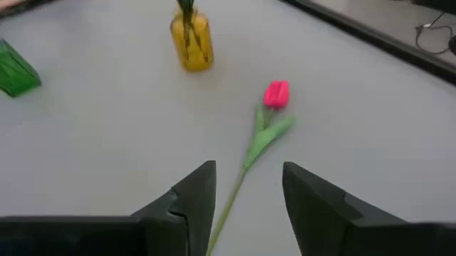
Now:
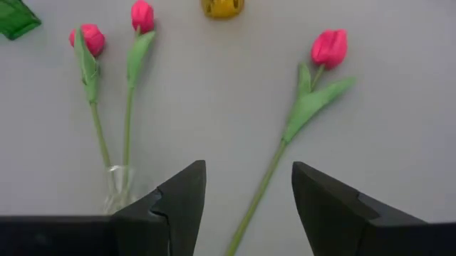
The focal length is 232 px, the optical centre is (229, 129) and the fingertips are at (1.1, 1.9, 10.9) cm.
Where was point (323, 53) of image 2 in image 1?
[272, 99]
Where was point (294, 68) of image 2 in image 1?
[251, 109]
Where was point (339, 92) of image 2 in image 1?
[284, 129]
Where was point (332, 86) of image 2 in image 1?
[279, 124]
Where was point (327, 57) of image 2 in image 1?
[275, 102]
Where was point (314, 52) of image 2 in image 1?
[265, 98]
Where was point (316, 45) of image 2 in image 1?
[267, 92]
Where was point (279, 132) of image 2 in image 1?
[240, 161]
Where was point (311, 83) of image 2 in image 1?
[263, 122]
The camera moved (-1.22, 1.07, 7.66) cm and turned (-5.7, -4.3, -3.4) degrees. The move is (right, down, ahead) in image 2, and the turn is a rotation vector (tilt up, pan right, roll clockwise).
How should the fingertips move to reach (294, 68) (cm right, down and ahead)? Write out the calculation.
Match in image 1: (251, 109)
Lens distortion: small
With the camera's turn undone = (251, 109) rotated by (5.7, 4.3, 3.4) degrees = (271, 87)
Parallax in x = 271 - 294 = -23 px
Pixels from centre = 271 - 229 = 42 px
Depth = (focal length * move right - pixels from centre * move ahead) / parallax = (232 * (-1.22) - 42 * 7.66) / (-23) = (-283.04 - 321.72) / (-23) = -604.76 / (-23) = 26.3 cm
Right of the camera = (x - centre x) * depth / focal length = (294 - 229) * 26.3 / 232 = 7.4 cm
Down from the camera = (y - centre y) * depth / focal length = (68 - 129) * 26.3 / 232 = -6.9 cm
Offset = (right, down, depth) - fingertips = (7.4, -6.9, 26.3) - (1.1, 1.9, 10.9) = (6.3, -8.8, 15.4) cm
Between the fingers? no
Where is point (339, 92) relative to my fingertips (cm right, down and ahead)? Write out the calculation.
Match in image 1: (284, 129)
Lens distortion: small
With the camera's turn undone = (284, 129) rotated by (5.7, 4.3, 3.4) degrees = (304, 109)
Parallax in x = 304 - 339 = -35 px
Pixels from centre = 304 - 229 = 75 px
Depth = (focal length * move right - pixels from centre * move ahead) / parallax = (232 * (-1.22) - 75 * 7.66) / (-35) = (-283.04 - 574.5) / (-35) = -857.54 / (-35) = 24.5 cm
Right of the camera = (x - centre x) * depth / focal length = (339 - 229) * 24.5 / 232 = 11.6 cm
Down from the camera = (y - centre y) * depth / focal length = (92 - 129) * 24.5 / 232 = -3.9 cm
Offset = (right, down, depth) - fingertips = (11.6, -3.9, 24.5) - (1.1, 1.9, 10.9) = (10.5, -5.8, 13.6) cm
Between the fingers? no
